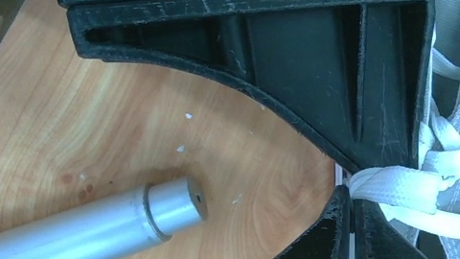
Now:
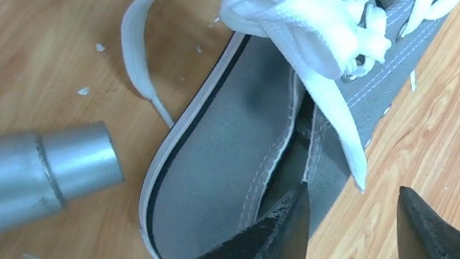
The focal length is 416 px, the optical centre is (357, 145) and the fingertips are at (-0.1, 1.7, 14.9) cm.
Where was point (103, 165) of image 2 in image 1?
[186, 213]
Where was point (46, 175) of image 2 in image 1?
[149, 221]
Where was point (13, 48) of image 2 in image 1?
[135, 122]
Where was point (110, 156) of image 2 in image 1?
[191, 207]
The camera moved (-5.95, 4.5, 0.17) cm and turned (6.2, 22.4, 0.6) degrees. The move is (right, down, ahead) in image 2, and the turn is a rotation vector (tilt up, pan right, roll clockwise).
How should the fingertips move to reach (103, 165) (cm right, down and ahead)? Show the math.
In image 1: (186, 213)
Lens distortion: small
With the camera's turn undone = (186, 213) rotated by (-6.2, -22.4, -0.6) degrees = (-64, 293)
Shift in x = -64 - 103 = -167 px
Pixels from centre = -64 - 357 = -421 px
Depth = (focal length * move right - pixels from centre * move ahead) / shift = (416 * (-5.95) - (-421) * 0.17) / (-167) = (-2475.2 - (-71.57)) / (-167) = -2403.63 / (-167) = 14.4 cm
Right of the camera = (x - centre x) * depth / focal length = (103 - 357) * 14.4 / 416 = -8.8 cm
Down from the camera = (y - centre y) * depth / focal length = (165 - 145) * 14.4 / 416 = 0.7 cm
Offset = (right, down, depth) - fingertips = (-8.8, 0.7, 14.4) - (-0.1, 1.7, 14.9) = (-8.7, -1.0, -0.5) cm
Would closing now pinch that exact spot? no
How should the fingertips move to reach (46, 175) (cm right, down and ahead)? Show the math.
In image 1: (149, 221)
Lens distortion: small
With the camera's turn undone = (149, 221) rotated by (-6.2, -22.4, -0.6) degrees = (-133, 311)
Shift in x = -133 - 46 = -179 px
Pixels from centre = -133 - 357 = -490 px
Depth = (focal length * move right - pixels from centre * move ahead) / shift = (416 * (-5.95) - (-490) * 0.17) / (-179) = (-2475.2 - (-83.3)) / (-179) = -2391.9 / (-179) = 13.4 cm
Right of the camera ≈ -10.2 cm
Down from the camera ≈ 0.9 cm
Offset = (right, down, depth) - fingertips = (-10.2, 0.9, 13.4) - (-0.1, 1.7, 14.9) = (-10.1, -0.8, -1.5) cm
Would closing now pinch that exact spot? no
